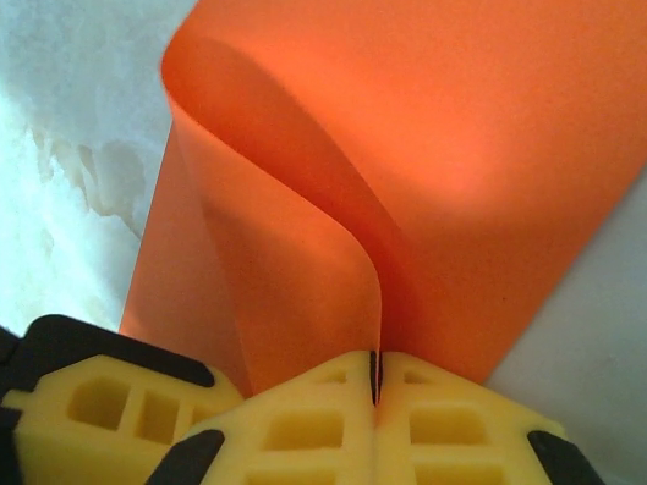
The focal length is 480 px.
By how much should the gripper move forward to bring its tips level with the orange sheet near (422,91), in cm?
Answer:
roughly 1.3 cm
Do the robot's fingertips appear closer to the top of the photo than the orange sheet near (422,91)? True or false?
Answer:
false
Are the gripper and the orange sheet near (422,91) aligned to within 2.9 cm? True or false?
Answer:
false
